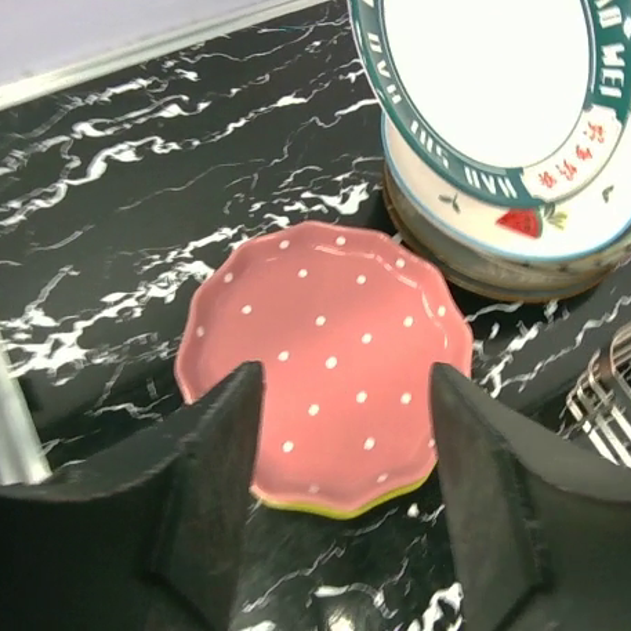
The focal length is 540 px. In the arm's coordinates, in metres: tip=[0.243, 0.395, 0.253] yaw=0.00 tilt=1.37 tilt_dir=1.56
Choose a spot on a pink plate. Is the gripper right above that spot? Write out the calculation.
Pink plate: pixel (318, 348)
Where the gripper would land: (326, 498)
Gap right in the image: about -0.007 m
Gap up in the image: about 0.100 m
Image right, in the arm's axes = (cos(yaw), sin(yaw)) = (cos(0.00), sin(0.00)) = (1.000, 0.000)
Image up, in the arm's axes = (-sin(yaw), cos(yaw)) = (0.000, 1.000)
Move = gap right * image right + gap up * image up = -0.007 * (1.000, 0.000) + 0.100 * (0.000, 1.000) = (-0.007, 0.100) m
New position = tip + move = (0.243, 0.395) + (-0.007, 0.100) = (0.236, 0.495) m
Length of the move = sqrt((-0.007)^2 + 0.100^2) = 0.100 m
Lined up (within 0.02 m)? 0.100 >= 0.02, so no
